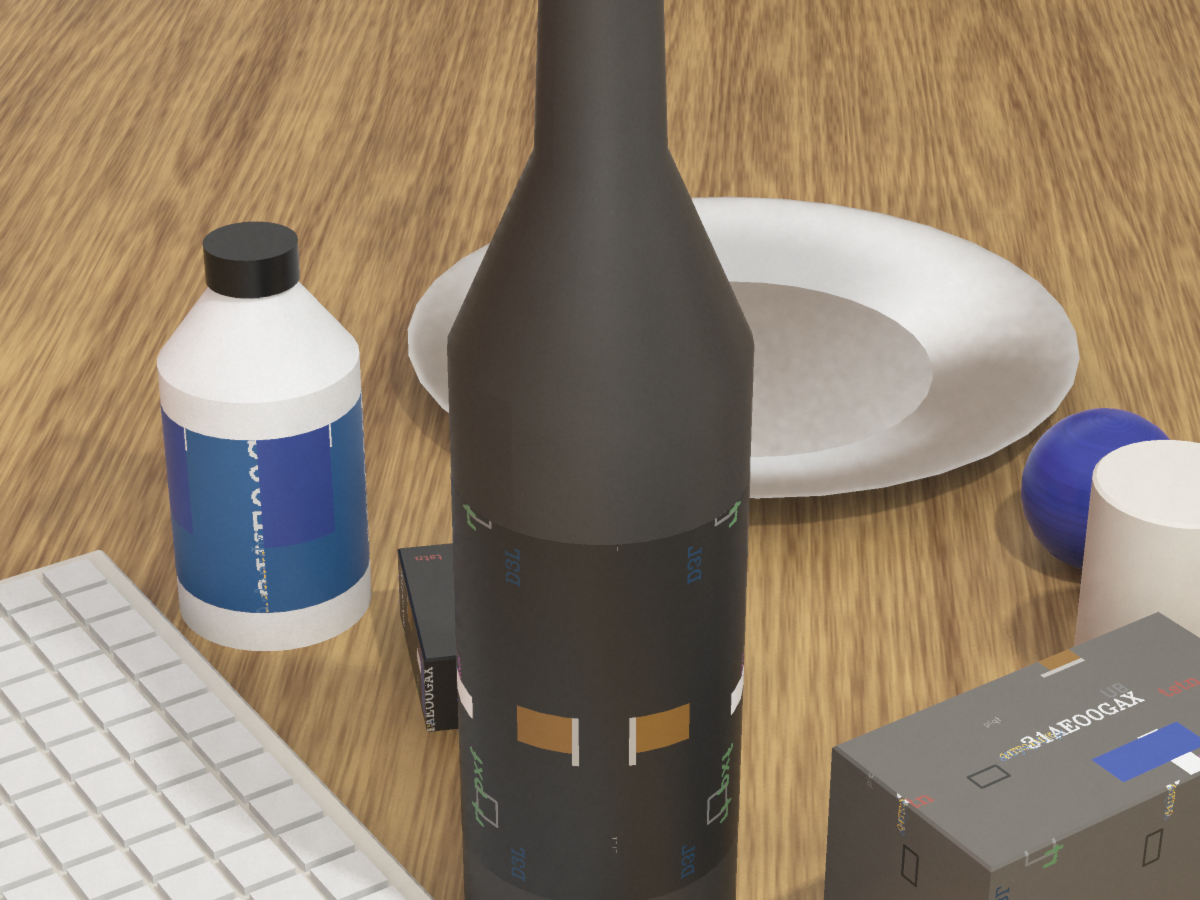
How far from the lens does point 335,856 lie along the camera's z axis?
731 mm

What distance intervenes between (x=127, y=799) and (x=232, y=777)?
3.1 cm

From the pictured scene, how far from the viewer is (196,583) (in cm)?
84.7

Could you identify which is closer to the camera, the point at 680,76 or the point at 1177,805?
the point at 1177,805

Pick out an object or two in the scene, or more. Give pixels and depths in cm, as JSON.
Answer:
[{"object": "bottle", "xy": [264, 452], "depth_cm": 81.4}]

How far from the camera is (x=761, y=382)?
100.9 centimetres

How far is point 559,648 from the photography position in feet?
2.088

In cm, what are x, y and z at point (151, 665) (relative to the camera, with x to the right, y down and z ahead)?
(-14.2, 6.8, 81.2)

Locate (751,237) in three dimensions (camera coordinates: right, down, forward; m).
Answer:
(0.065, -0.092, 1.109)

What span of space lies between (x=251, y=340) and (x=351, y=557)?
87mm

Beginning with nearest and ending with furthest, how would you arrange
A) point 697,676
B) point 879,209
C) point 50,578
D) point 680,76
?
point 697,676
point 50,578
point 879,209
point 680,76

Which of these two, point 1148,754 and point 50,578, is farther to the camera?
point 50,578

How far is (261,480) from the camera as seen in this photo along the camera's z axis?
2.685ft

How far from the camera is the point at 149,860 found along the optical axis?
2.383 feet

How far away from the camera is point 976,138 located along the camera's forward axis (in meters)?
1.239

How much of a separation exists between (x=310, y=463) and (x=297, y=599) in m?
0.050

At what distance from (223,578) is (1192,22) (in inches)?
29.58

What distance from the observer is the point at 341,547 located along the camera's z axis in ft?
2.773
